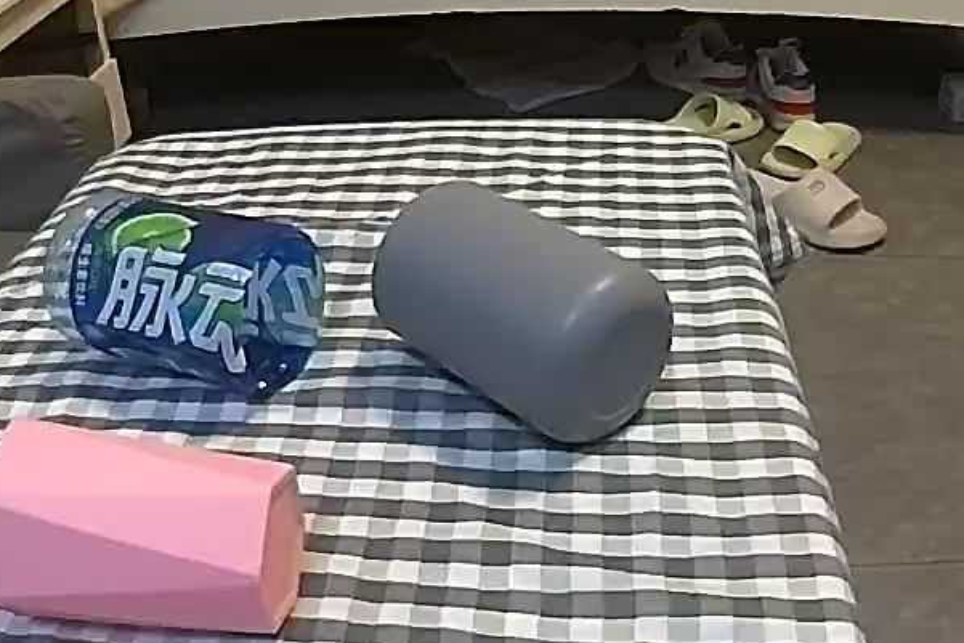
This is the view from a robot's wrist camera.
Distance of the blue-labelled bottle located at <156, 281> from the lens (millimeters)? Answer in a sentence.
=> In this image, the depth of the blue-labelled bottle located at <156, 281> is roughly 366 mm.
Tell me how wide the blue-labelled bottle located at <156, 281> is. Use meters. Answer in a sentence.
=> The blue-labelled bottle located at <156, 281> has a width of 0.067 m.
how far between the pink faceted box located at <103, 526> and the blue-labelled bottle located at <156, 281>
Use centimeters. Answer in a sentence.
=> A string stretched from the pink faceted box located at <103, 526> to the blue-labelled bottle located at <156, 281> would measure 13.0 cm.
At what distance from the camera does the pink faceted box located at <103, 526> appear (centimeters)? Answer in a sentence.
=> The pink faceted box located at <103, 526> sits 26.7 cm from the camera.
